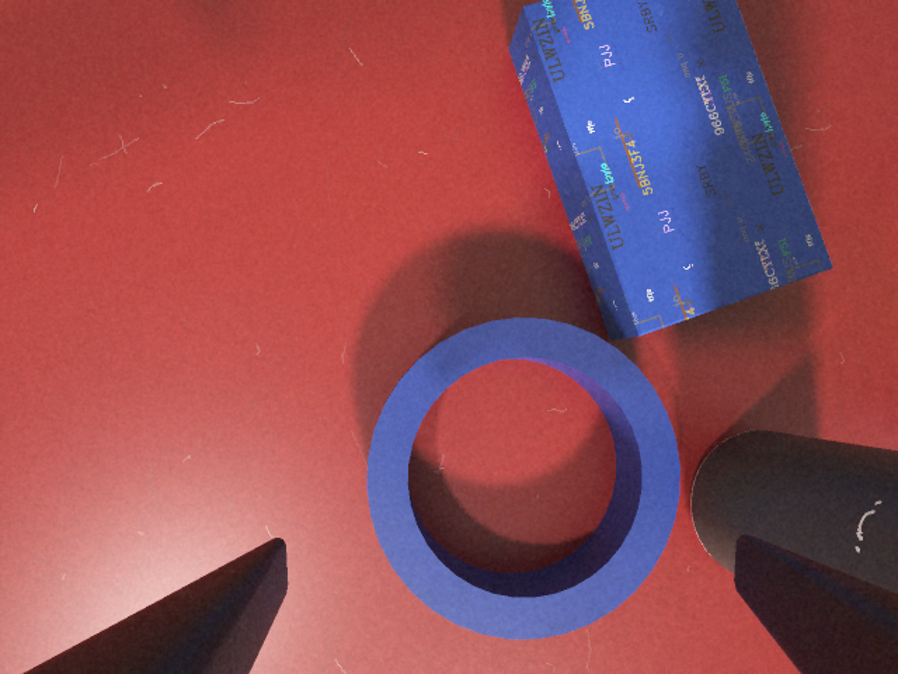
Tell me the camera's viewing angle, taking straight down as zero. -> About 6 degrees
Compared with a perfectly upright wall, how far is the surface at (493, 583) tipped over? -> About 0 degrees
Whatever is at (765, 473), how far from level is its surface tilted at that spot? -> About 90 degrees
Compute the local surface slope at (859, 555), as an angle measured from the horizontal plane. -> About 90 degrees
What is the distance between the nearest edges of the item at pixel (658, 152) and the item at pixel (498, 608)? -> About 0.7 cm
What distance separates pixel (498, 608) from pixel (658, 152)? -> About 15.6 cm
